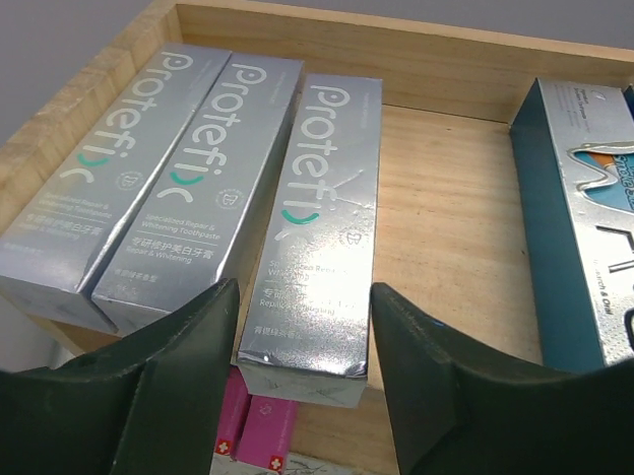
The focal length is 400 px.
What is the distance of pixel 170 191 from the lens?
0.17 metres

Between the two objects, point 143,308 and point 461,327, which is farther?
point 461,327

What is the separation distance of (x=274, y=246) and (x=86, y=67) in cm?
14.0

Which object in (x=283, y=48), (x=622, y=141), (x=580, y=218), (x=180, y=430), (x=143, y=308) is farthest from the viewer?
(x=283, y=48)

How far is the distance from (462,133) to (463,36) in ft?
0.19

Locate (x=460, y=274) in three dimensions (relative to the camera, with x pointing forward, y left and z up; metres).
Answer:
(0.195, -0.070, -0.018)

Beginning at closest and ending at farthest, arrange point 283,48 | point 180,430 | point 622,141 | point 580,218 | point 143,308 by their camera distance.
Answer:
point 180,430, point 143,308, point 580,218, point 622,141, point 283,48

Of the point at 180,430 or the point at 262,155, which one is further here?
the point at 262,155

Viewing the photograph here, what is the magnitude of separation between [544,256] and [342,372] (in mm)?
119

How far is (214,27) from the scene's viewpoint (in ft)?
0.81

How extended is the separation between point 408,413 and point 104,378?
0.07 meters

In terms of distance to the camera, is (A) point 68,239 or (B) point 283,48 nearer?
(A) point 68,239

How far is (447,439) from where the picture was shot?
6.9cm

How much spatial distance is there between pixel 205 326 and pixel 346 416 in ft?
0.95

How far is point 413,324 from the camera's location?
0.10 metres

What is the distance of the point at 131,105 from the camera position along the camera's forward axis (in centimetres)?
19.8

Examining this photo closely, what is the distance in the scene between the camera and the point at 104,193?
0.16 m

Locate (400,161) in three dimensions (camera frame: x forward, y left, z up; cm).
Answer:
(23.9, -5.0, 4.5)

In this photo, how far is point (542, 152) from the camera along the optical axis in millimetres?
205

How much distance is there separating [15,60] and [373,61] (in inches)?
14.05

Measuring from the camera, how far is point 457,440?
0.06 m

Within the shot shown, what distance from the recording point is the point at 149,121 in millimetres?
192

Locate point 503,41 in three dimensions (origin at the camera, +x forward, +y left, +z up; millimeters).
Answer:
(229, -106, 112)
